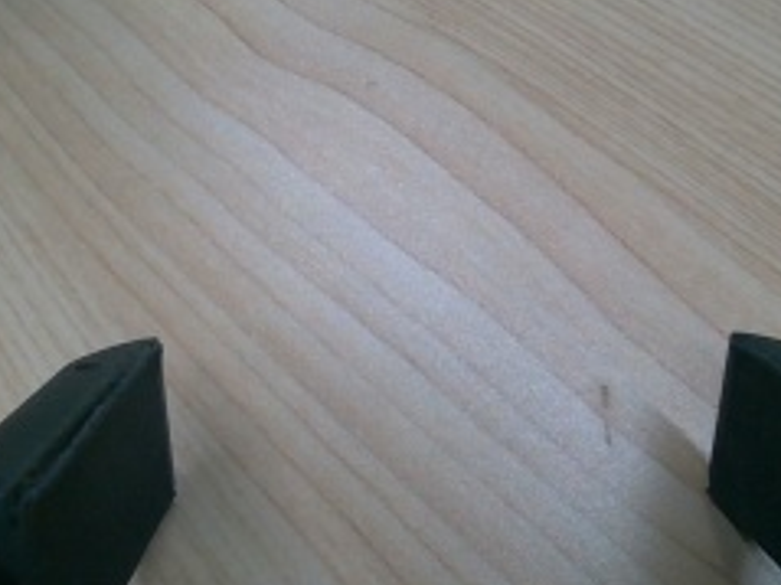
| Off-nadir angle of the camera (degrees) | 31 |
